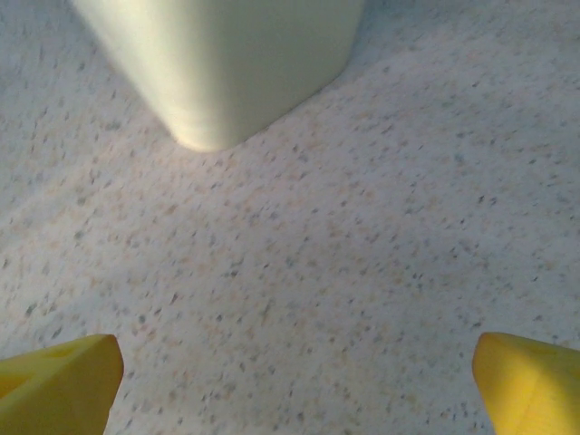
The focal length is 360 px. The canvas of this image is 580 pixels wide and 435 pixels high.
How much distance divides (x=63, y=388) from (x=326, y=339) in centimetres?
10.3

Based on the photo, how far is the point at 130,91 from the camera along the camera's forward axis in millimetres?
194

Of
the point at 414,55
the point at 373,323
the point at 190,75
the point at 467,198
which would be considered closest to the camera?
the point at 190,75

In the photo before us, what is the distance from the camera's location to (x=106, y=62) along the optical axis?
0.201m

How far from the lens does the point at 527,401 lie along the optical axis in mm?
74

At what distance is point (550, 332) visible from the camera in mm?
159

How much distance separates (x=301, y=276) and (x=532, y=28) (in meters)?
0.225

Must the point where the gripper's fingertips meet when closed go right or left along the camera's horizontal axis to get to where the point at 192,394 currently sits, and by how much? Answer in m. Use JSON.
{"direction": "left", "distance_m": 0.041}

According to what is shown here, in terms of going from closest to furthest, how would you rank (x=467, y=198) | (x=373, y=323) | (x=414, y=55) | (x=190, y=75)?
(x=190, y=75)
(x=373, y=323)
(x=467, y=198)
(x=414, y=55)

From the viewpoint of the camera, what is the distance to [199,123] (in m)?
0.162

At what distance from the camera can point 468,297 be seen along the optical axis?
0.534 feet

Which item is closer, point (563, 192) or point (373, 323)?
point (373, 323)

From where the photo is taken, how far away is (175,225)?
16.7cm

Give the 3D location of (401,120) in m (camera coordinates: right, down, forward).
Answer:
(0.061, -0.056, 0.196)

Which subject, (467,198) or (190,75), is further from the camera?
(467,198)

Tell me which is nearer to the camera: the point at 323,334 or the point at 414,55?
the point at 323,334

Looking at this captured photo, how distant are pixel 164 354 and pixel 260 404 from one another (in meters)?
0.044

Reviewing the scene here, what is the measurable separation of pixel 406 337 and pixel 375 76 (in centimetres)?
14.5

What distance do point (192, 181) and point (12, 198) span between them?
85mm

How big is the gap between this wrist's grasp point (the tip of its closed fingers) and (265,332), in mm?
62

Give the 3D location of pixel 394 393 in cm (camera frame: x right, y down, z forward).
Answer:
(4.3, 7.2, 14.6)

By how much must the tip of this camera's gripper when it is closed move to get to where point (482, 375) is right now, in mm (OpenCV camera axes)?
(48, 5, -3)

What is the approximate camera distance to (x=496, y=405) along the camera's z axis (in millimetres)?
84

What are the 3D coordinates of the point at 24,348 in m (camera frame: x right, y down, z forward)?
(-0.110, 0.052, 0.144)

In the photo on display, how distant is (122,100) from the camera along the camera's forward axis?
192 millimetres

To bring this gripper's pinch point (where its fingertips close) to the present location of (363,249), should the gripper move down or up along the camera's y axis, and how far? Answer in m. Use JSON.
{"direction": "up", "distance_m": 0.021}

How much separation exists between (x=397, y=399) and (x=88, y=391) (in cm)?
11.7
